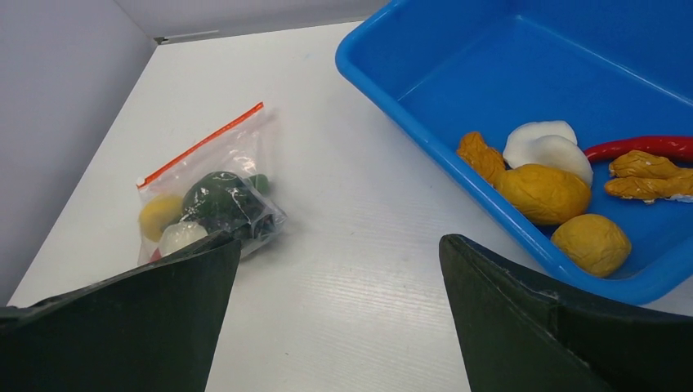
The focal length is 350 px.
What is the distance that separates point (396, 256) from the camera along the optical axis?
419 mm

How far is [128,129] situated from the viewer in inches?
28.67

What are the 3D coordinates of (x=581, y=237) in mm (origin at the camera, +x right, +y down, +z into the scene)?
(209, 38, 306)

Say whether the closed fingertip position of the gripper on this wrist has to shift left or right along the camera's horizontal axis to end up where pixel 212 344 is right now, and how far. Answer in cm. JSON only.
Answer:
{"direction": "left", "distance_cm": 4.3}

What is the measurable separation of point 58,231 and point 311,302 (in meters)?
0.557

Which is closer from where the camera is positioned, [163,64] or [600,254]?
[600,254]

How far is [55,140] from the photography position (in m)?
0.700

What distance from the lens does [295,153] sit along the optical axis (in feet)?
1.779

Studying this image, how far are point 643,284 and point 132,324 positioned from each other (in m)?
0.285

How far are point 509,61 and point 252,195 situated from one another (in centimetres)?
38.8

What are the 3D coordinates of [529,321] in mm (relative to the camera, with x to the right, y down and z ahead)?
(42, 29, 79)

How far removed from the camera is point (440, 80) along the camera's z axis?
1.656ft

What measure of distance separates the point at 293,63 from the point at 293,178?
24.3 cm

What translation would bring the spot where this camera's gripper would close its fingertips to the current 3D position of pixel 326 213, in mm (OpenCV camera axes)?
(-21, 8, 327)

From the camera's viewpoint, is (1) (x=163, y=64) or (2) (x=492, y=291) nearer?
(2) (x=492, y=291)

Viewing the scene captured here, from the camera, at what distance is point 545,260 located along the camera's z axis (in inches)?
9.96

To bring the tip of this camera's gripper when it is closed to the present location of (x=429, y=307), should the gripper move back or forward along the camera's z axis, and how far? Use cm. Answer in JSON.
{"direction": "forward", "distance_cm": 23.2}

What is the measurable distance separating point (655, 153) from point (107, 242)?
0.770 metres

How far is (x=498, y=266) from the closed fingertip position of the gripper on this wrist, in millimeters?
67

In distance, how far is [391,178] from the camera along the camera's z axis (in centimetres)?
46.6

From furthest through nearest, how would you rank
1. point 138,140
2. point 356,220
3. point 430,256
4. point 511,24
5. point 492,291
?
point 138,140, point 511,24, point 356,220, point 430,256, point 492,291

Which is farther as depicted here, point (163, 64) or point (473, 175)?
point (163, 64)

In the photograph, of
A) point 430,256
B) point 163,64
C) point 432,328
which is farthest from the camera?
point 163,64

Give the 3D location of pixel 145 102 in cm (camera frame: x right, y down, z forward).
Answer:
(-42.6, -19.7, 75.0)

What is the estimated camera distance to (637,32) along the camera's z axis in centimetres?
38.3

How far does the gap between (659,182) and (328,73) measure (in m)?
0.460

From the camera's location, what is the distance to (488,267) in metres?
0.102
